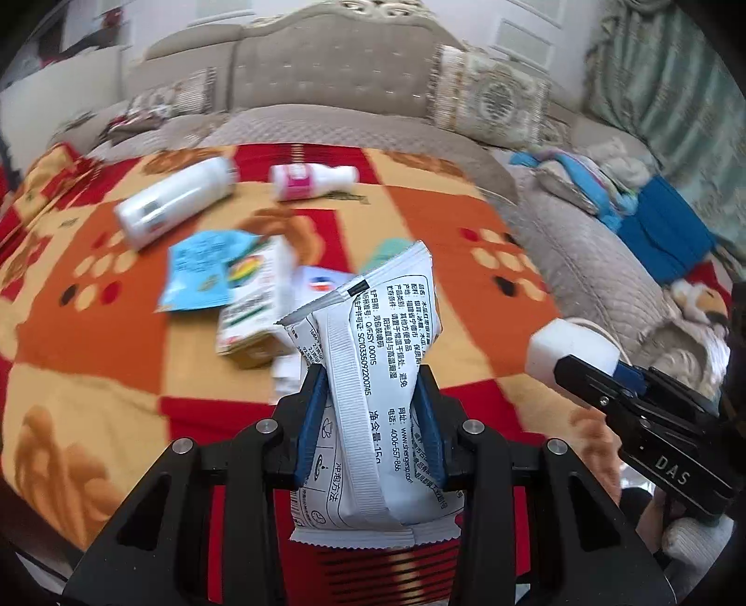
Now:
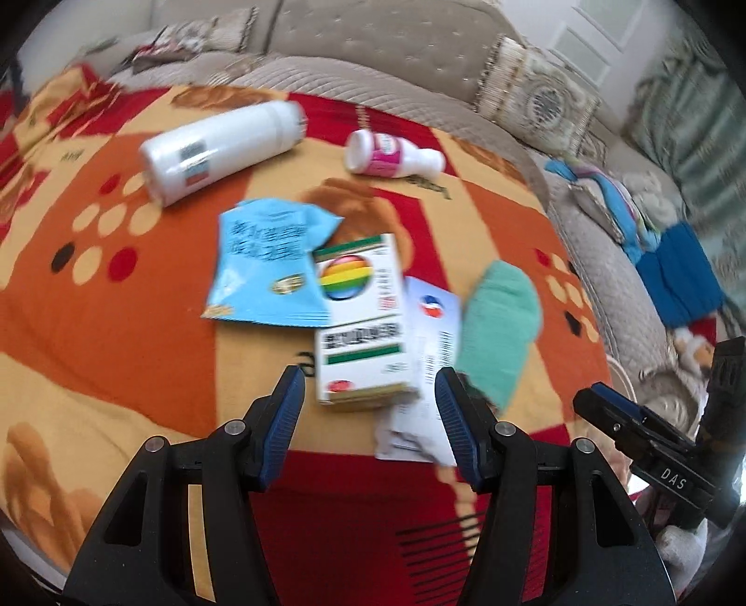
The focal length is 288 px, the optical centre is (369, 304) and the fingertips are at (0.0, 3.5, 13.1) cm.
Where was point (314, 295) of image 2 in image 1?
[223, 286]
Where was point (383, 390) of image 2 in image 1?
[256, 336]
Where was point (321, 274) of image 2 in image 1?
[233, 273]
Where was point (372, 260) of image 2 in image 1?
[264, 255]
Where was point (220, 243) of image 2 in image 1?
[170, 266]
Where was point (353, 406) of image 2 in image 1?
[250, 358]
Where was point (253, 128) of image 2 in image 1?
[193, 183]
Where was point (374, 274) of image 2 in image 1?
[263, 264]
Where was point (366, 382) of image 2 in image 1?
[247, 333]
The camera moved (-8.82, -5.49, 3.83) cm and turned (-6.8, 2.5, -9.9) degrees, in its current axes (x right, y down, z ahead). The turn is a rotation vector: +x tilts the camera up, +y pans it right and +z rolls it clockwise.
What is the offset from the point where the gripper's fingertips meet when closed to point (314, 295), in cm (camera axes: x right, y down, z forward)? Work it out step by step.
In image 1: (223, 286)
Lens distortion: too large to triangulate
Depth ≈ 16.3 cm
Right of the camera = (x − centre x) × depth / focal length = (314 − 369) × 16.3 / 288 = -3.1 cm
Down from the camera = (y − centre y) × depth / focal length = (295 − 304) × 16.3 / 288 = -0.5 cm
From the fingertips = (right, down, depth) − fingertips = (-3.1, -0.5, 16.3) − (0.0, 3.5, 13.1) = (-3.1, -4.0, 3.2) cm
Is that point where the fingertips would close? no
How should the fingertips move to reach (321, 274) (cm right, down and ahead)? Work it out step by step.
In image 1: (233, 273)
Lens distortion: too large to triangulate
Depth ≈ 17.9 cm
Right of the camera = (x − centre x) × depth / focal length = (321 − 369) × 17.9 / 288 = -3.0 cm
Down from the camera = (y − centre y) × depth / focal length = (274 − 304) × 17.9 / 288 = -1.9 cm
From the fingertips = (right, down, depth) − fingertips = (-3.0, -1.9, 17.9) − (0.0, 3.5, 13.1) = (-3.0, -5.4, 4.8) cm
Is that point where the fingertips would close? no
